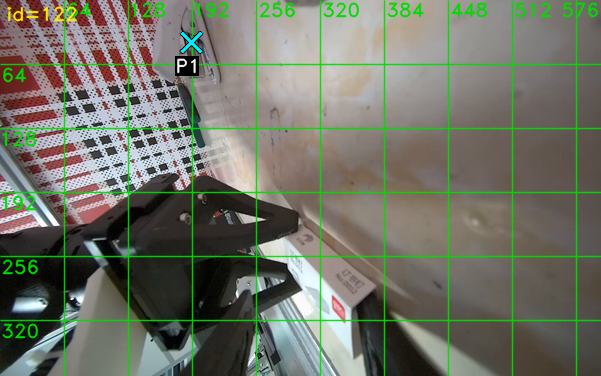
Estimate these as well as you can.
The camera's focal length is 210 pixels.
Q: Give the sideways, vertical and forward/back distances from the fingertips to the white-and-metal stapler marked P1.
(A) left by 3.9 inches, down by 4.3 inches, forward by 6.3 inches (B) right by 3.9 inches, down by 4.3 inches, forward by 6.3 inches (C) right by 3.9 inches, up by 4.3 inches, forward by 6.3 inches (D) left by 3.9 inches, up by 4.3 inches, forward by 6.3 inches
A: (D) left by 3.9 inches, up by 4.3 inches, forward by 6.3 inches
